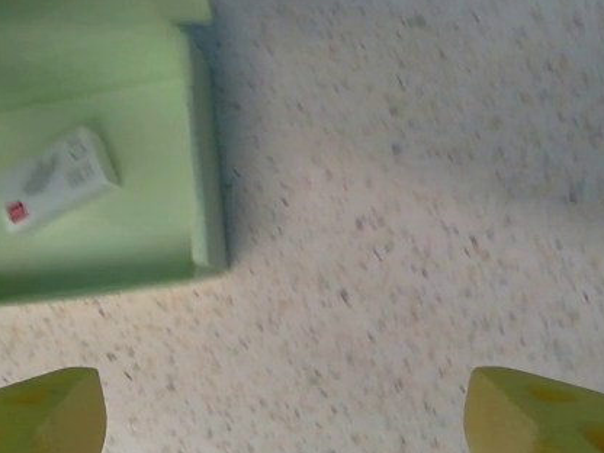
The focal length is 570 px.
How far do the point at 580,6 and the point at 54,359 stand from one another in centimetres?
28.7

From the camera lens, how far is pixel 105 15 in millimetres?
228

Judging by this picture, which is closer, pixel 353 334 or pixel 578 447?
pixel 578 447

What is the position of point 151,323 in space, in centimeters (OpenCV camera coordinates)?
(-6.9, 4.4, 26.0)

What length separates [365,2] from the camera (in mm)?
263

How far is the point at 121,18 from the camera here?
23.1 cm

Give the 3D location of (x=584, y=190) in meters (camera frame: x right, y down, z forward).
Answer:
(0.116, -0.015, 0.237)

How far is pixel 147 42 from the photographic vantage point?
252 millimetres

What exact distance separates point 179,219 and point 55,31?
0.099 meters

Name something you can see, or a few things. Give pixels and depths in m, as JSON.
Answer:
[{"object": "box", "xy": [77, 244], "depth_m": 0.272}, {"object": "white carton", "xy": [55, 179], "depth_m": 0.259}]

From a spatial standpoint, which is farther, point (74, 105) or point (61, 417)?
point (74, 105)

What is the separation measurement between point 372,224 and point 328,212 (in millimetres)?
20

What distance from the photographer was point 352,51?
0.857 ft

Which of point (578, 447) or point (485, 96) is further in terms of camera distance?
point (485, 96)

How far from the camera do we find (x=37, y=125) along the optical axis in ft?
0.933

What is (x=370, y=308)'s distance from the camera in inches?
9.67

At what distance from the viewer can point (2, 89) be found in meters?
0.273

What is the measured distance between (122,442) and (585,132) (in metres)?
0.241
